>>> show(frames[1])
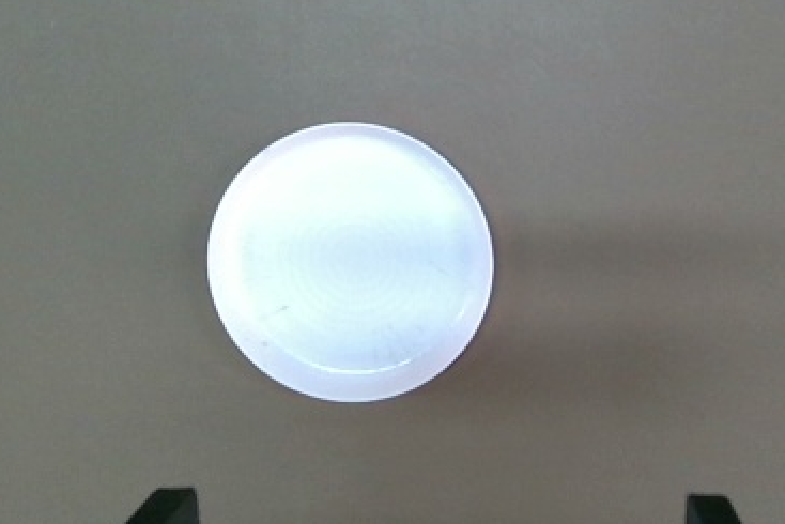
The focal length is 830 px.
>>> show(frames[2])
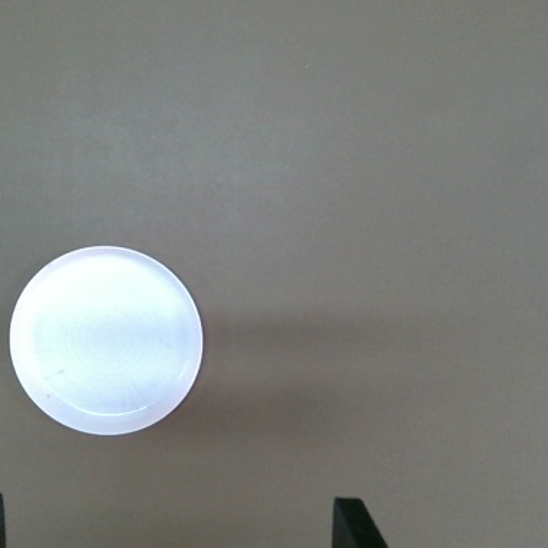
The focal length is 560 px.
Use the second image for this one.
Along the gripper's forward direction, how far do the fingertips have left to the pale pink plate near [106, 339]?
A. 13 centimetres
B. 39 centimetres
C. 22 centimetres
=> B
